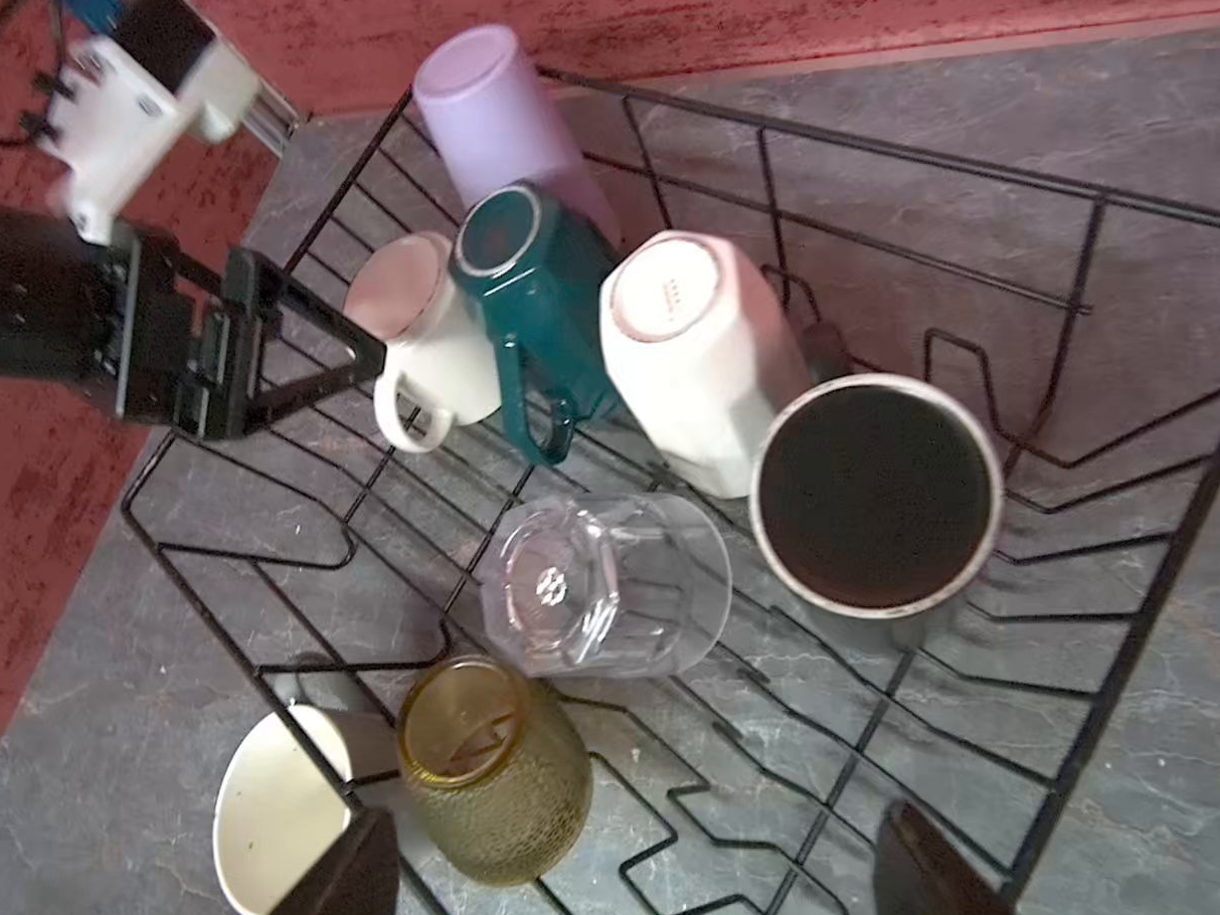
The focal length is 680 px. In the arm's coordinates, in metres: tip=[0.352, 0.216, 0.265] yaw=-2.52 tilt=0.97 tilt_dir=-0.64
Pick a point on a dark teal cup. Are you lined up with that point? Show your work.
Dark teal cup: at (533, 261)
Going straight down, the gripper lands at: (853, 814)
Error right in the picture ≈ -0.089 m
Error up in the picture ≈ 0.211 m
Picture right, in the arm's axes = (cos(yaw), sin(yaw)) = (cos(-2.52), sin(-2.52)) = (-0.813, -0.582)
Picture up, in the arm's axes = (-sin(yaw), cos(yaw)) = (0.582, -0.813)
Move = error right × picture right + error up × picture up = -0.089 × (-0.813, -0.582) + 0.211 × (0.582, -0.813) = (0.195, -0.120) m
New position = tip + move = (0.352, 0.216) + (0.195, -0.120) = (0.547, 0.096) m
Distance to move = √(0.195² + (-0.120)²) = 0.229 m
Lined up (within 0.02 m)? 0.229 ≥ 0.02, so no
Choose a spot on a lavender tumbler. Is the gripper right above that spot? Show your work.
Lavender tumbler: at (500, 132)
Going straight down, the gripper lands at: (853, 814)
Error right in the picture ≈ -0.114 m
Error up in the picture ≈ 0.301 m
Picture right, in the arm's axes = (cos(yaw), sin(yaw)) = (cos(-2.52), sin(-2.52)) = (-0.813, -0.582)
Picture up, in the arm's axes = (-sin(yaw), cos(yaw)) = (0.582, -0.813)
Move = error right × picture right + error up × picture up = -0.114 × (-0.813, -0.582) + 0.301 × (0.582, -0.813) = (0.268, -0.178) m
New position = tip + move = (0.352, 0.216) + (0.268, -0.178) = (0.620, 0.038) m
Distance to move = √(0.268² + (-0.178)²) = 0.322 m
Lined up (within 0.02 m)? 0.322 ≥ 0.02, so no
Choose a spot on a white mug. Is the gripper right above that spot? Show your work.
White mug: at (406, 304)
Going straight down, the gripper lands at: (853, 814)
Error right in the picture ≈ -0.186 m
Error up in the picture ≈ 0.239 m
Picture right, in the arm's axes = (cos(yaw), sin(yaw)) = (cos(-2.52), sin(-2.52)) = (-0.813, -0.582)
Picture up, in the arm's axes = (-sin(yaw), cos(yaw)) = (0.582, -0.813)
Move = error right × picture right + error up × picture up = -0.186 × (-0.813, -0.582) + 0.239 × (0.582, -0.813) = (0.290, -0.086) m
New position = tip + move = (0.352, 0.216) + (0.290, -0.086) = (0.642, 0.130) m
Distance to move = √(0.290² + (-0.086)²) = 0.302 m
Lined up (within 0.02 m)? 0.302 ≥ 0.02, so no
